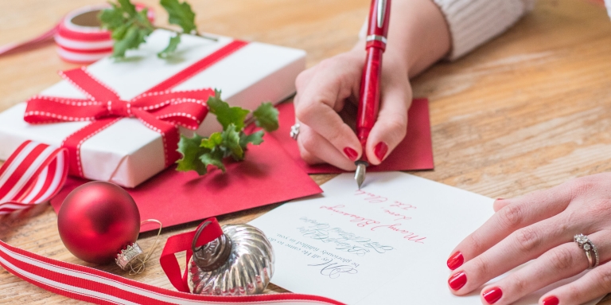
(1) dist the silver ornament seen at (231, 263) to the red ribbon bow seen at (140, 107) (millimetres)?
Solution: They're about 230mm apart.
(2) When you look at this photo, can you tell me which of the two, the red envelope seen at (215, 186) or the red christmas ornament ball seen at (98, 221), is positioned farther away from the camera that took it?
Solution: The red envelope lies farther out.
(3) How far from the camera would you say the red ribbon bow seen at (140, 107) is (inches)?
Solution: That's 28.7in.
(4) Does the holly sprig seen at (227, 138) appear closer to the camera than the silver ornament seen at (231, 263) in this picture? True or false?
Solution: False
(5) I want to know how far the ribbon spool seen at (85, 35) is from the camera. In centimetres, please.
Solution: About 88.5cm from the camera.
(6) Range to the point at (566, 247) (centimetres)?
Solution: The depth is 55.9cm.
